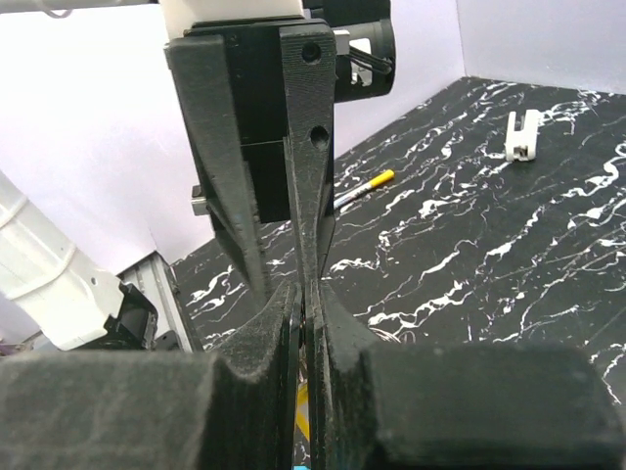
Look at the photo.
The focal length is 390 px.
Depth reading at pixel <349, 257>, in inches? Leave out the unit.
Answer: 20
From the camera's point of view, is pixel <142, 31> more than 10 in away?
Answer: Yes.
Is pixel <36, 318> set back farther from the camera than pixel <472, 320>?
Answer: No.
Which one is closer to the lens, pixel <17, 70> or pixel <508, 431>, in this image?
Answer: pixel <508, 431>
